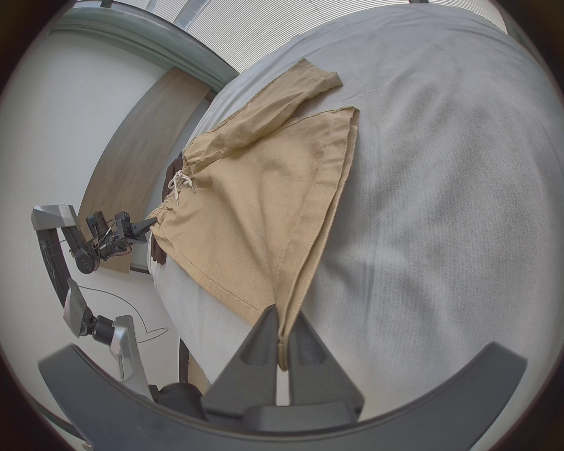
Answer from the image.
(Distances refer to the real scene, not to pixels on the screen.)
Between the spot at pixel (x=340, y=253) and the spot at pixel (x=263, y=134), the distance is 21 centimeters.
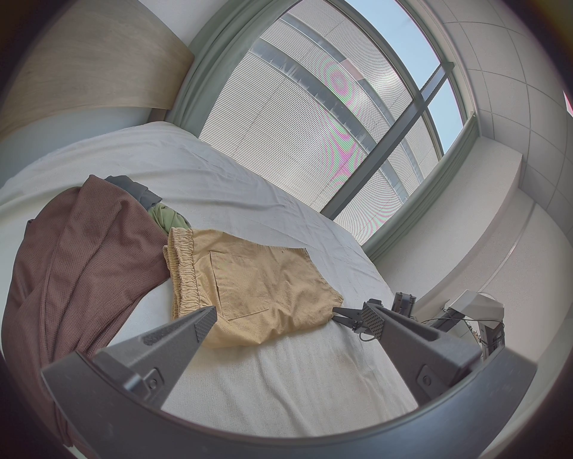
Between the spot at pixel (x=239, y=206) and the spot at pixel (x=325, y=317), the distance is 46 centimeters.
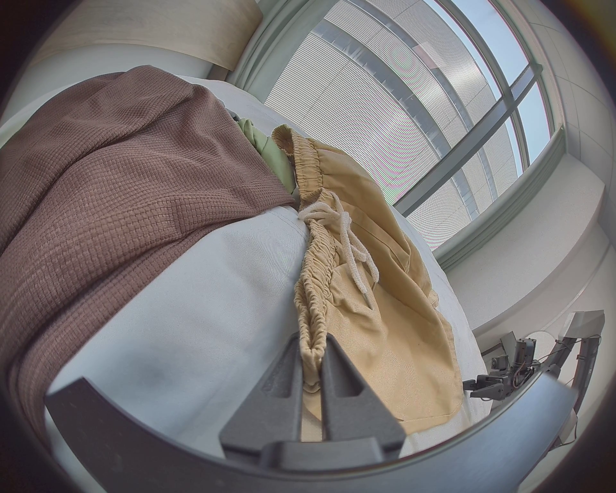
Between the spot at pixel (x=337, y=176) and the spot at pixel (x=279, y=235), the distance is 10 centimeters.
